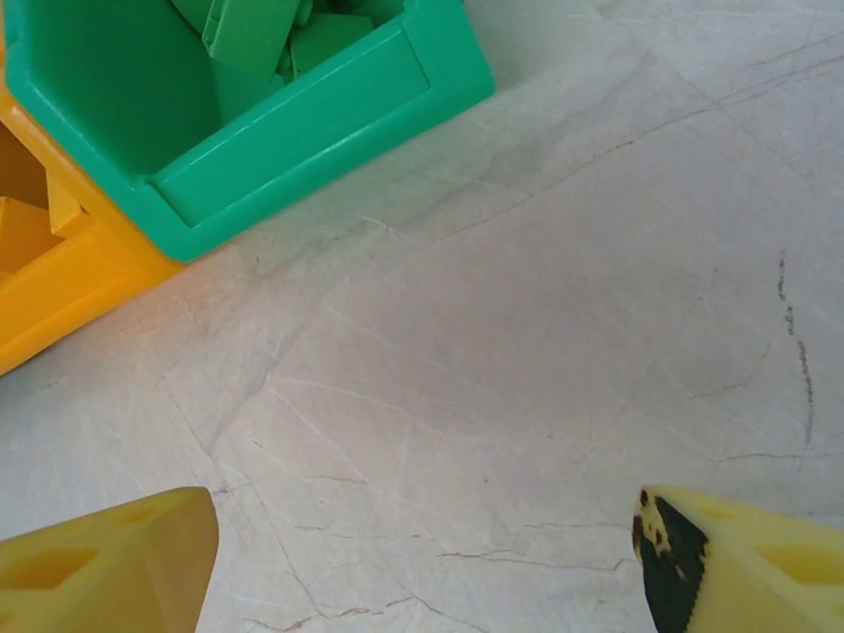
The smooth green bin at <201, 148> is the target; the vertical direction the orange bin at <74, 260> needs to travel in the image is up.
the way the smooth green bin at <201, 148> has to move sideways to be horizontally centred in the shot: right.
compared to the smooth green bin at <201, 148>, the orange bin at <74, 260> is more to the left in this shot.
